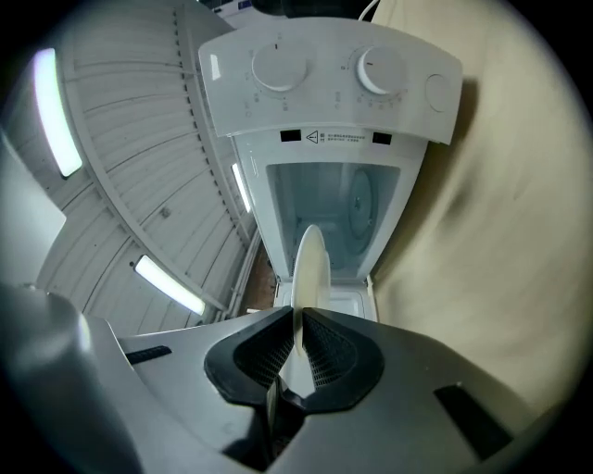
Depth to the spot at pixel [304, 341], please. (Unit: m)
Roughly 0.099 meters.

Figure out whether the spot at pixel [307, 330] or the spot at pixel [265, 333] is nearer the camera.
The spot at pixel [265, 333] is in front.

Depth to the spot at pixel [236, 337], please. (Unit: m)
The camera is 0.057 meters from the spot at pixel [236, 337].

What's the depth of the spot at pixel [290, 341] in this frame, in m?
0.096 meters from the camera.

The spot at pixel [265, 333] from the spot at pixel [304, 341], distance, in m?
roughly 0.048 meters

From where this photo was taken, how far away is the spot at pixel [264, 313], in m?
Roughly 0.089 meters from the viewpoint.

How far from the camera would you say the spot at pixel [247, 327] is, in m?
Depth: 0.068 meters.

